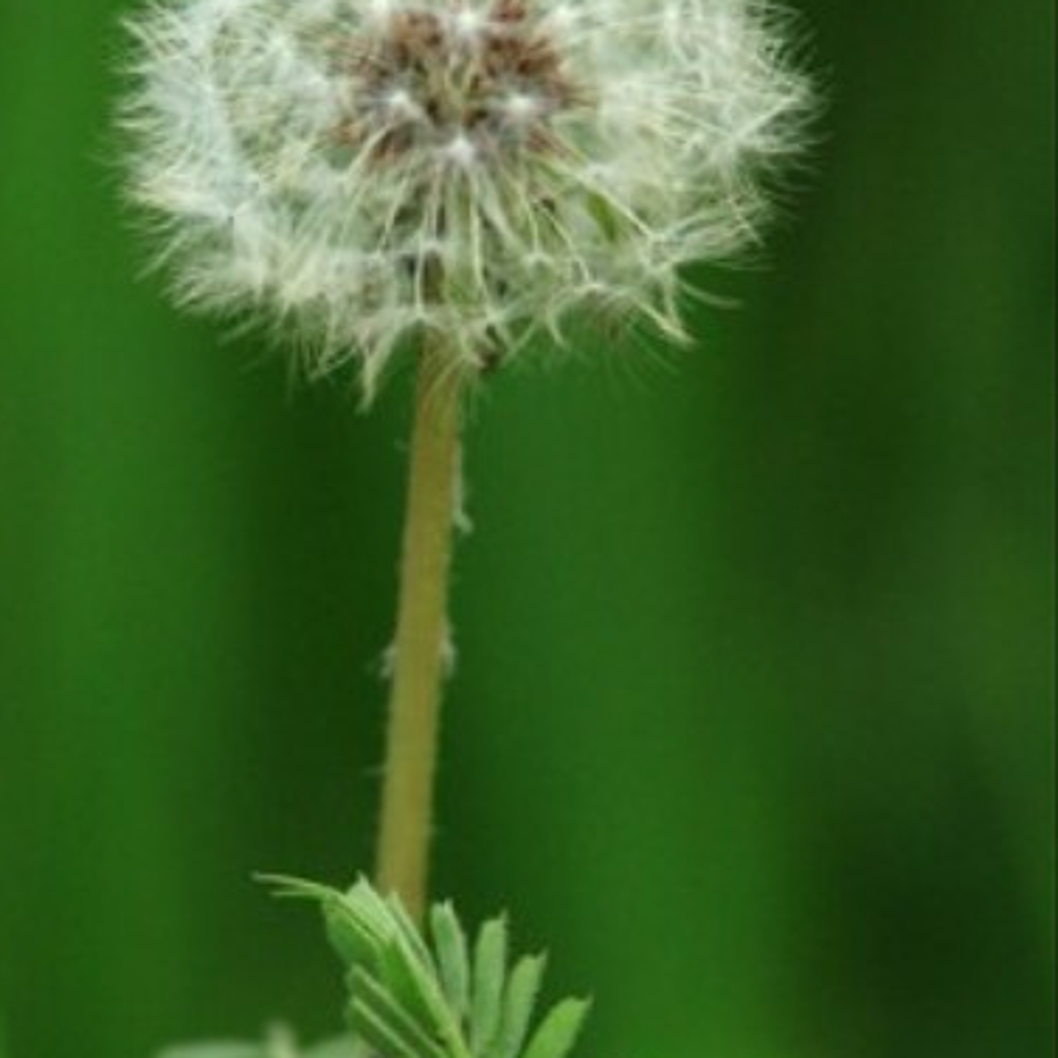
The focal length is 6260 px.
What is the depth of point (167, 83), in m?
0.435
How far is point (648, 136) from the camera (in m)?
0.412
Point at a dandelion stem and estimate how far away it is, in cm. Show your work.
Position in the image: (420, 628)
Edges: (409, 910), (437, 341)
Size in the image = sqrt((437 - 409)**2 + (910 - 341)**2) = 570 px
Physical size ~ 3.7 cm
Distance = focal length * physical size / size in the image = 6260 * 3.7 / 570 = 40.6 cm
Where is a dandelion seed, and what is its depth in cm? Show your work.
Position in the image: (457, 83)
Edges: (125, 133), (783, 37)
Size in the image = sqrt((783 - 125)**2 + (133 - 37)**2) = 665 px
Physical size ~ 4.5 cm
Distance = focal length * physical size / size in the image = 6260 * 4.5 / 665 = 42.4 cm
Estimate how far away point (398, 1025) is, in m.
0.375
